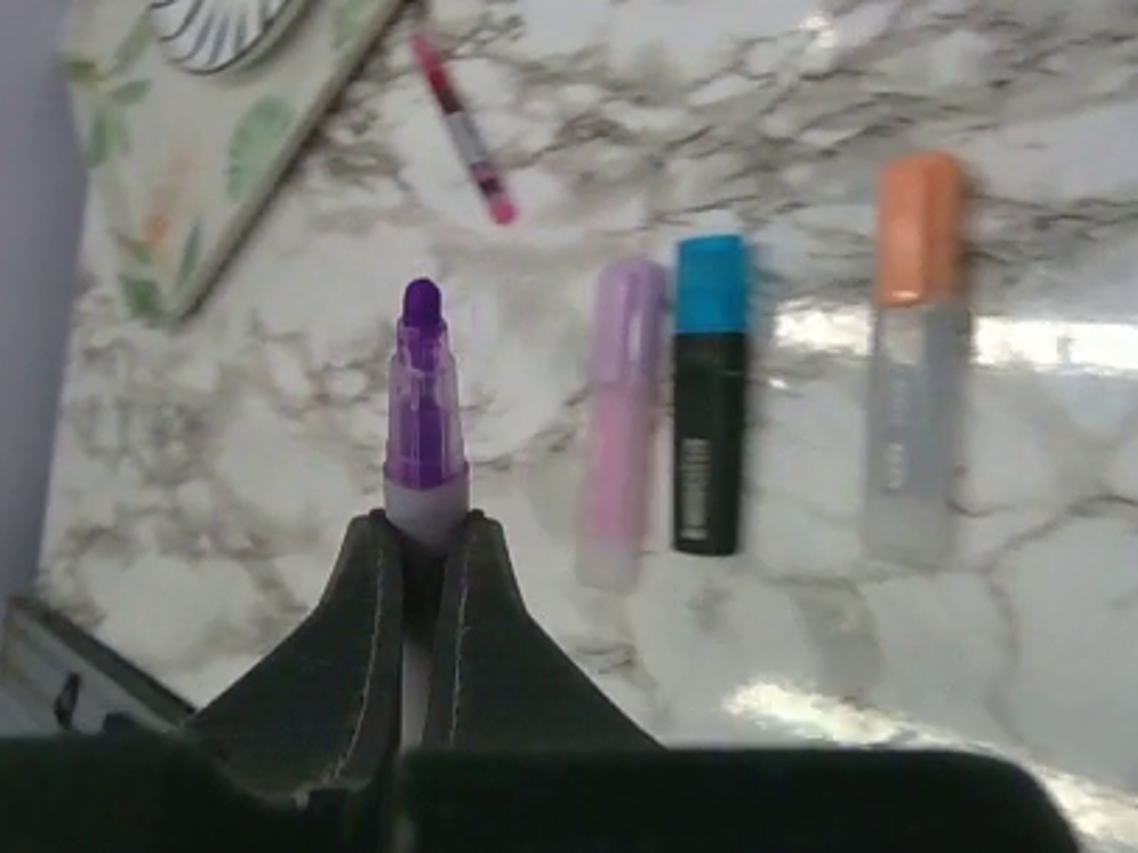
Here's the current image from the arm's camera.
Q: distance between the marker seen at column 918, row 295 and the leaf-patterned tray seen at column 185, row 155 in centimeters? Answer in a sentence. A straight line from the marker seen at column 918, row 295 to the leaf-patterned tray seen at column 185, row 155 would be 47.9 centimeters long.
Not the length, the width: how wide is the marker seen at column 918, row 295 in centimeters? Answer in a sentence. The marker seen at column 918, row 295 is roughly 2.4 centimeters across.
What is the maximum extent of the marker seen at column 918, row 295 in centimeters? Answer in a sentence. Lengthwise, the marker seen at column 918, row 295 comes in at around 11.8 centimeters.
